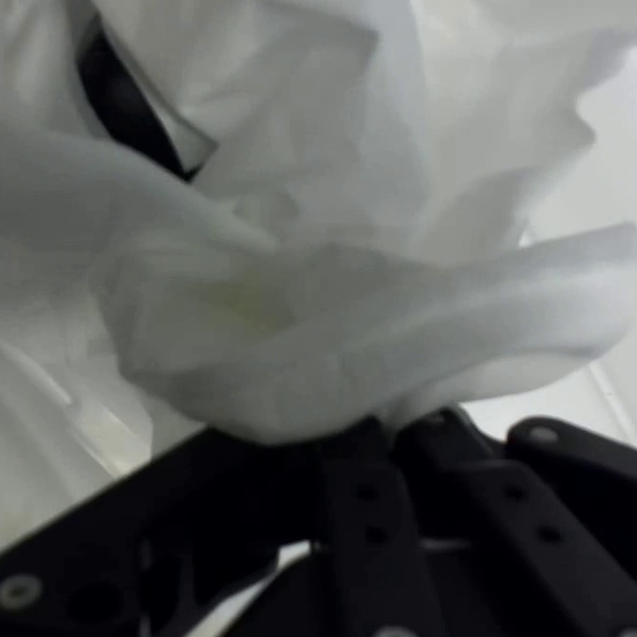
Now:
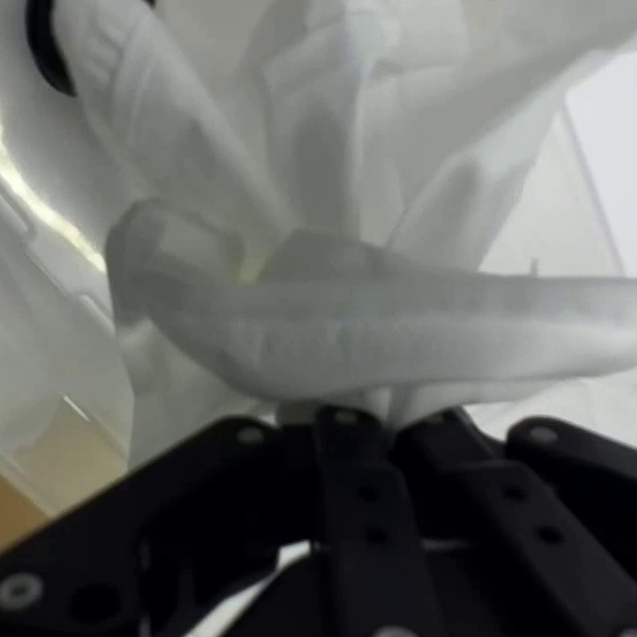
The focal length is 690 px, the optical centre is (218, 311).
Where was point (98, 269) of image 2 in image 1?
hidden
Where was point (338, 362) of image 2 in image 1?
moved
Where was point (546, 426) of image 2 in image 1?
on the gripper
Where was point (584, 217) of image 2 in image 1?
out of view
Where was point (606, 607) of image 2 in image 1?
on the gripper
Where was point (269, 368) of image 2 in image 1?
moved
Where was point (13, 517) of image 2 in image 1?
out of view
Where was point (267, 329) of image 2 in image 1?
moved
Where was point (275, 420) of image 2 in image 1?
moved
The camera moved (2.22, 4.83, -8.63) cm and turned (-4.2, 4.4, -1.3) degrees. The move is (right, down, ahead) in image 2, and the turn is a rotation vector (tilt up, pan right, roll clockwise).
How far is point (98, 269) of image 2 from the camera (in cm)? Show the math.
Match in image 1: hidden, so can't triangulate
Estimated depth ≈ 31.2 cm
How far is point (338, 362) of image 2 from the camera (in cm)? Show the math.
Match in image 1: it moved, so can't triangulate
Estimated depth ≈ 12.3 cm
